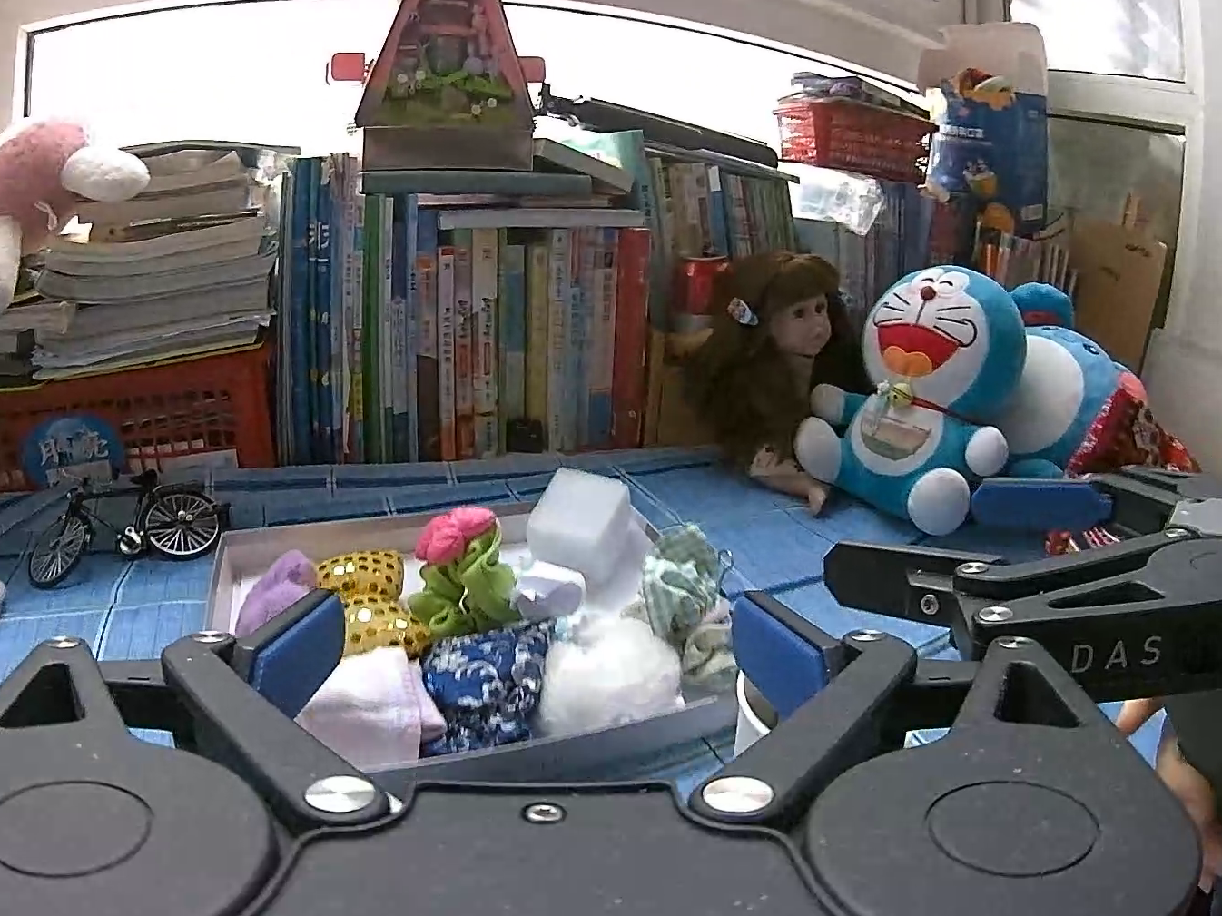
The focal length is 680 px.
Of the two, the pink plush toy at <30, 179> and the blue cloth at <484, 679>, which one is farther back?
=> The pink plush toy.
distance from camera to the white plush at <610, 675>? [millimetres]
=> Roughly 325 millimetres.
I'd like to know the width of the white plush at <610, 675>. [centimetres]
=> Roughly 7.0 centimetres.
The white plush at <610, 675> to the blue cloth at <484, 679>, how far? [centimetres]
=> Roughly 6.3 centimetres.
